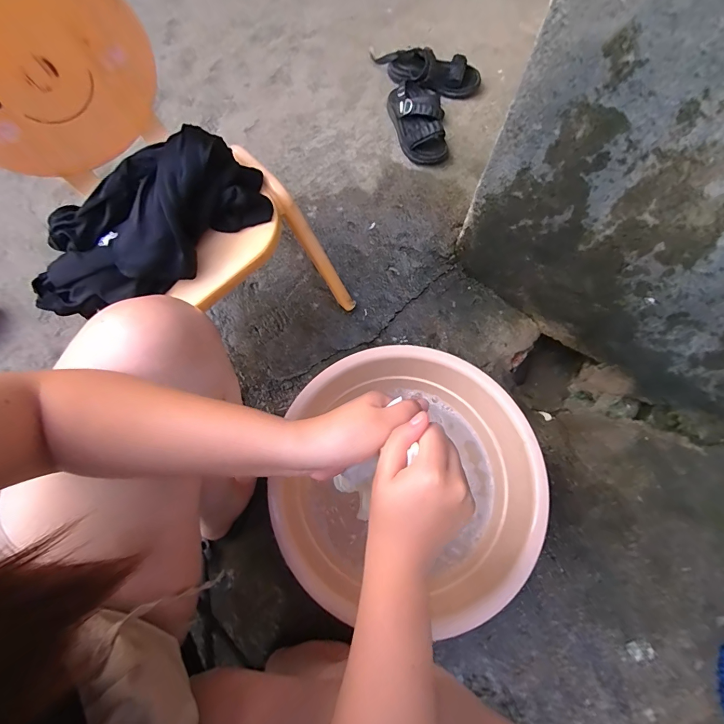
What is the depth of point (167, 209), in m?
0.458
